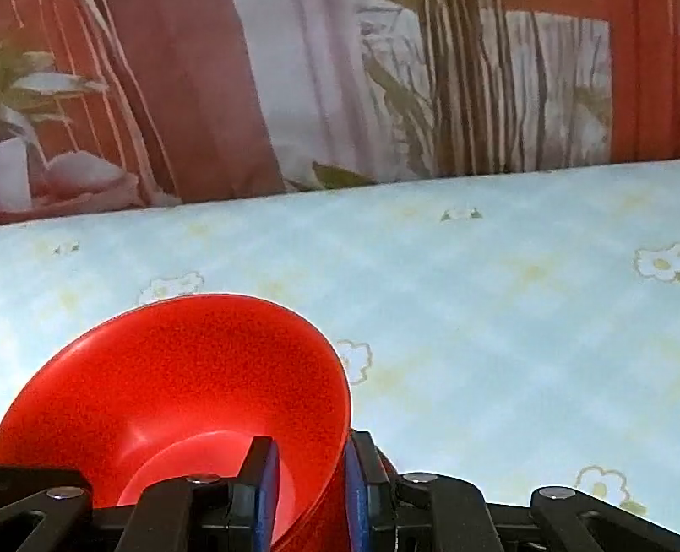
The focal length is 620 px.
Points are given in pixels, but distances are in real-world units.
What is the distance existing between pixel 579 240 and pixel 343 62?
237 millimetres

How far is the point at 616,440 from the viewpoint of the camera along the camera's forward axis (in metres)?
0.25

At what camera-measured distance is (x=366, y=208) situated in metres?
0.45

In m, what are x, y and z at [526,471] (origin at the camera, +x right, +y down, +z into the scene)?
(0.079, 0.082, 0.250)

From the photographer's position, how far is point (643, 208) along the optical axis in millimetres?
385

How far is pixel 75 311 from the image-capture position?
1.356 ft

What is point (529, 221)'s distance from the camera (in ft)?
1.30

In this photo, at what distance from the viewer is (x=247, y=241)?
0.44m

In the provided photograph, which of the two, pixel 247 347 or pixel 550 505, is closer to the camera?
pixel 550 505

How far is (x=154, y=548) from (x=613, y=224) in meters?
0.37

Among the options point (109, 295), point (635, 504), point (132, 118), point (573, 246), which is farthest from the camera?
point (132, 118)

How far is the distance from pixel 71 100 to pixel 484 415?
481 mm

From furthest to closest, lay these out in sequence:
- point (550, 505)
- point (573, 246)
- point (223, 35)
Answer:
point (223, 35)
point (573, 246)
point (550, 505)

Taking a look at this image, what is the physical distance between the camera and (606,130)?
0.46 m

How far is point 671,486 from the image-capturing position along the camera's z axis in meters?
0.23

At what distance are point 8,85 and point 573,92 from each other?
519 mm

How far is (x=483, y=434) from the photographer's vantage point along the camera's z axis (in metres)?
0.27

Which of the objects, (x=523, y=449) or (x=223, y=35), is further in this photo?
(x=223, y=35)

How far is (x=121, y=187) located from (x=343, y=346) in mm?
376

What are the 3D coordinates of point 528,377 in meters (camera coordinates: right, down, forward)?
(0.091, 0.048, 0.292)

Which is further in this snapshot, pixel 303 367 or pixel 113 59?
pixel 113 59

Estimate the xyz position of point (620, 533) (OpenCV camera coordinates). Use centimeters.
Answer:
(3.9, 3.5, 7.6)

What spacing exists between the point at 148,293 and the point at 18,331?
103mm
